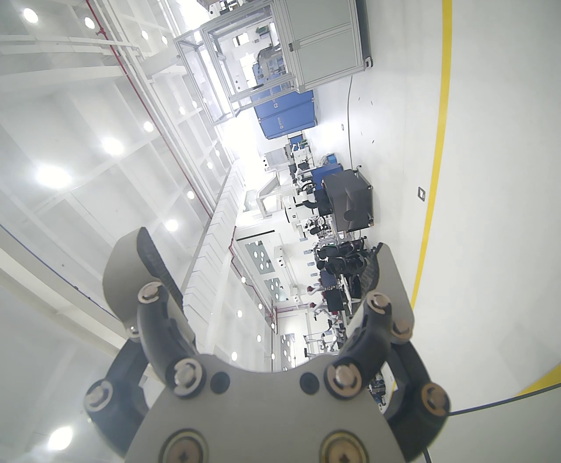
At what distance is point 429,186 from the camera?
1565 mm

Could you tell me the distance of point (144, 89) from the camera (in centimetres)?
507.2

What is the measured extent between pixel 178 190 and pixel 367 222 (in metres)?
5.041

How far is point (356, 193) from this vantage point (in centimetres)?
300.7

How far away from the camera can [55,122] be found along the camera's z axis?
3228 millimetres

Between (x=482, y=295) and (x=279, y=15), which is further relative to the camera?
(x=279, y=15)

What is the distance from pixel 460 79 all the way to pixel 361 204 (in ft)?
7.160

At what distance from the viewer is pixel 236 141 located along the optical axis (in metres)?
7.363

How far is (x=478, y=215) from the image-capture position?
1.096 metres

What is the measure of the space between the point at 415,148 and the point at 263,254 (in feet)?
18.841

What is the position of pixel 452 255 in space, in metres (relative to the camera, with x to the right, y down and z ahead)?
(1.314, 0.157, 1.445)

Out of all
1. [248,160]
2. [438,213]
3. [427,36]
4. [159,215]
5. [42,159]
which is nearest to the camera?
[427,36]

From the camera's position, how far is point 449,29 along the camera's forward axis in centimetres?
92.8

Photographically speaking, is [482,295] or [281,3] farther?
[281,3]

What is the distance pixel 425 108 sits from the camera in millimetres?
1359

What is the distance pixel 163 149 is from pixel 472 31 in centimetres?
621.7

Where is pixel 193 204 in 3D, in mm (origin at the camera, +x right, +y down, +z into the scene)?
(-2311, -906, 6365)

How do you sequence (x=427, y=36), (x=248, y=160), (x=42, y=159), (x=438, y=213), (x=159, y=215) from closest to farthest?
(x=427, y=36) < (x=438, y=213) < (x=42, y=159) < (x=159, y=215) < (x=248, y=160)

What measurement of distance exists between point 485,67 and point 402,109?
0.903 meters

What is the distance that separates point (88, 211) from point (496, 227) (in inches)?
195.97

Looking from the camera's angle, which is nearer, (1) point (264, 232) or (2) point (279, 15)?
(2) point (279, 15)

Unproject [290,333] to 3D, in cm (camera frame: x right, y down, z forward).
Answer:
(79.8, 377.3, 793.2)

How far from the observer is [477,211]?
3.603ft
